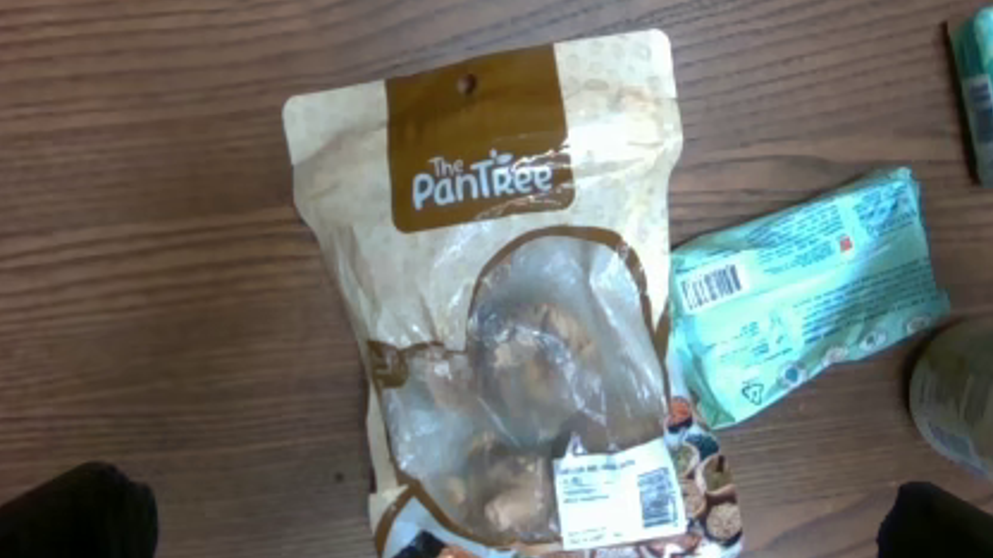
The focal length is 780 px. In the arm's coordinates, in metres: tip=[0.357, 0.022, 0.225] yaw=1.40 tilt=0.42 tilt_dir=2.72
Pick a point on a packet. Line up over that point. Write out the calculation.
Packet: pixel (480, 168)
Where the gripper would land: (452, 300)
Gap right in the picture ≈ 0.011 m
Gap up in the picture ≈ 0.050 m
Picture right, in the arm's axes = (cos(yaw), sin(yaw)) = (cos(1.40), sin(1.40)) = (0.170, 0.985)
Picture up, in the arm's axes = (-sin(yaw), cos(yaw)) = (-0.985, 0.170)
Move = gap right × picture right + gap up × picture up = 0.011 × (0.170, 0.985) + 0.050 × (-0.985, 0.170) = (-0.047, 0.019) m
Goal = tip + move = (0.357, 0.022) + (-0.047, 0.019) = (0.310, 0.041) m
Distance to move = √((-0.047)² + 0.019²) = 0.051 m
Lined up already (within 0.02 m)? 0.051 ≥ 0.02, so no
